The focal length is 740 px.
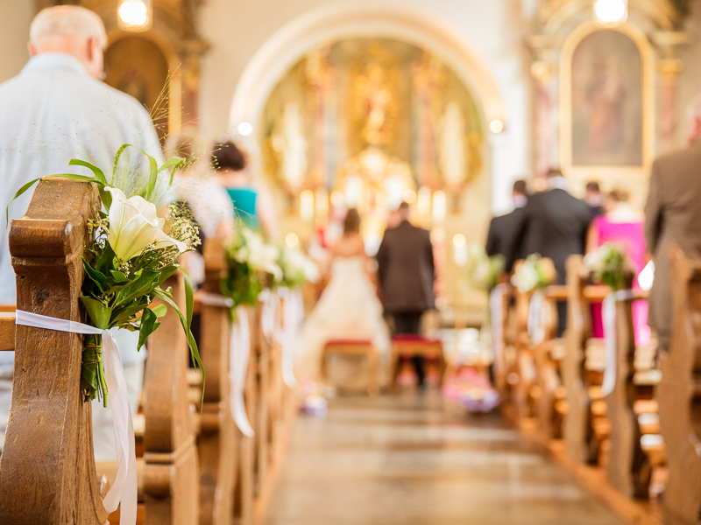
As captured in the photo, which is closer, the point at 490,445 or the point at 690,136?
the point at 690,136

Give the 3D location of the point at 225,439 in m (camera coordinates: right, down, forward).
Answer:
(-0.44, 0.62, 2.59)

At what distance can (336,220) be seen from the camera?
11904 mm

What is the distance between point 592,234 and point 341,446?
3405mm

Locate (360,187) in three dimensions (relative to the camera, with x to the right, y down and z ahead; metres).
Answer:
(0.17, -1.29, 12.82)

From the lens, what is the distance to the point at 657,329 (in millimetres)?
3511

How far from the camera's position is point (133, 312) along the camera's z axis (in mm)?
1305

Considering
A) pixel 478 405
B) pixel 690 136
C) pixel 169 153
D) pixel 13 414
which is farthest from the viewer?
pixel 478 405

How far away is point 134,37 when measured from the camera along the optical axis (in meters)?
11.1

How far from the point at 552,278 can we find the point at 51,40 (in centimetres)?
399

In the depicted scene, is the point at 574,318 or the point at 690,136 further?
the point at 574,318

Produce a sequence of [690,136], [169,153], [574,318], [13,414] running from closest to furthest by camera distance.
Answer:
1. [13,414]
2. [169,153]
3. [690,136]
4. [574,318]

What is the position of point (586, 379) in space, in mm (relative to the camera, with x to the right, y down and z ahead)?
(1383, 685, 4375)

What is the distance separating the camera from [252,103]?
455 inches

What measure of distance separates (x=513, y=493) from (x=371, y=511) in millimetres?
803

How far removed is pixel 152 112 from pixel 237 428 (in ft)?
6.00

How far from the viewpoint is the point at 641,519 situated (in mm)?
3293

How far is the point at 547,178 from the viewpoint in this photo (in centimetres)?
637

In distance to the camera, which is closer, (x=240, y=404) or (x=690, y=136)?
(x=240, y=404)

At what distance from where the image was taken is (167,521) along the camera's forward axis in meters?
1.78

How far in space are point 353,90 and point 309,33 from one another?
2.01 metres

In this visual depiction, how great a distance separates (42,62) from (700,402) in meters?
2.75

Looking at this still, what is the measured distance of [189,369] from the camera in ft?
11.2
